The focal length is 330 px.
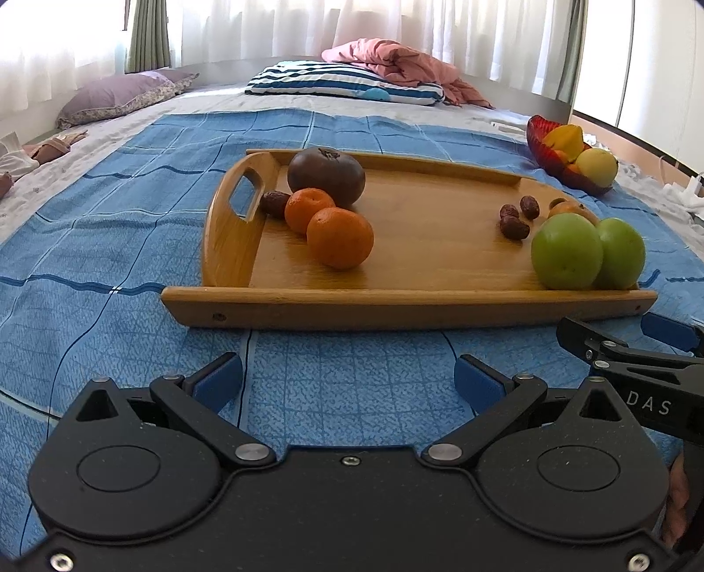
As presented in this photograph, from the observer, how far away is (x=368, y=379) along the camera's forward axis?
0.511 feet

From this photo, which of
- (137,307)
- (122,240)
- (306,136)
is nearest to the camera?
(137,307)

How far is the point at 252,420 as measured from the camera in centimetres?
13.0

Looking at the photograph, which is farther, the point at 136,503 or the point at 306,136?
the point at 306,136

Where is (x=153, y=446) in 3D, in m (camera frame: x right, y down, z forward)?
(-0.042, 0.036, 0.054)

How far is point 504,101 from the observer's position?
152.9 cm

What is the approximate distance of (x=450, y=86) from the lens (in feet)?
4.167

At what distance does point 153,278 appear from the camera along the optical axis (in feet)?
0.643

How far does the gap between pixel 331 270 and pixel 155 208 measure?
19.4cm

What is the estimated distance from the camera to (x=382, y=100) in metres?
1.017

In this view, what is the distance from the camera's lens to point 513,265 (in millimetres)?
243

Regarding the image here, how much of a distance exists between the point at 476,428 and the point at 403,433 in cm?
7.4

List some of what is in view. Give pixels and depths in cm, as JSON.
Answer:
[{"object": "large dark purple-brown fruit", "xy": [326, 176], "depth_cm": 25.4}, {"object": "blue checked blanket", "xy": [352, 387], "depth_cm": 15.1}, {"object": "wooden tray", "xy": [396, 304], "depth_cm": 16.9}]

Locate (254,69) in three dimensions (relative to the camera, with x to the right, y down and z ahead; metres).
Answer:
(-0.491, -1.061, 1.377)

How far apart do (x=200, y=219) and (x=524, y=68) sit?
6.436ft

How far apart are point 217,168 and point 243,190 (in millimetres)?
99

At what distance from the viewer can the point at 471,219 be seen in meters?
0.298

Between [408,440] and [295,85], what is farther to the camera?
[295,85]
